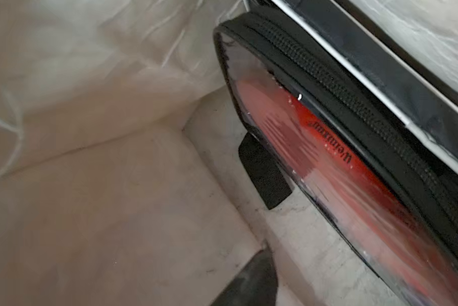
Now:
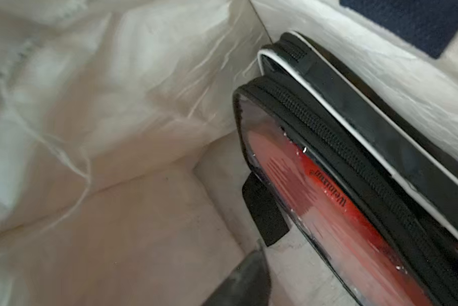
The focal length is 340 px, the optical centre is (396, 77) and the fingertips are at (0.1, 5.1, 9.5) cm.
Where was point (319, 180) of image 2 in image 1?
[318, 132]
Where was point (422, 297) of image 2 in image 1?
[440, 260]
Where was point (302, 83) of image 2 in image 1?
[293, 17]
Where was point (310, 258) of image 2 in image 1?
[315, 220]
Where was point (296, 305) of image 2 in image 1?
[301, 269]
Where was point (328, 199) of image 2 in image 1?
[330, 154]
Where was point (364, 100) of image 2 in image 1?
[370, 37]
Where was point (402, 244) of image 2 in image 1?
[420, 203]
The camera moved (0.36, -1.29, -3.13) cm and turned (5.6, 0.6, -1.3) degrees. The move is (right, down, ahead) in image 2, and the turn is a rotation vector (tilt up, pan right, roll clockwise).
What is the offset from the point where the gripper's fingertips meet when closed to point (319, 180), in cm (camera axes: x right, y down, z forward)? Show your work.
Same point in image 1: (318, 132)
Lens distortion: small, but non-square pixels can throw off triangulation
Depth by eye ≈ 16.7 cm
Right of the camera ≈ -3.8 cm
Down from the camera ≈ 4.7 cm
Offset = (right, down, depth) − fingertips = (-3.8, 4.7, 16.7) − (0.1, 5.1, 9.5) = (-3.9, -0.4, 7.2) cm
Between the fingers? no
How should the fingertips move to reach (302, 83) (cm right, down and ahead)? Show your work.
Same point in image 1: (293, 17)
Lens distortion: small, but non-square pixels can throw off triangulation
Depth by eye ≈ 16.3 cm
Right of the camera = (x − centre x) × depth / focal length = (302 − 396) × 16.3 / 340 = -4.5 cm
Down from the camera = (y − centre y) × depth / focal length = (83 − 77) × 16.3 / 340 = 0.3 cm
Offset = (right, down, depth) − fingertips = (-4.5, 0.3, 16.3) − (0.1, 5.1, 9.5) = (-4.6, -4.8, 6.8) cm
Between the fingers? no
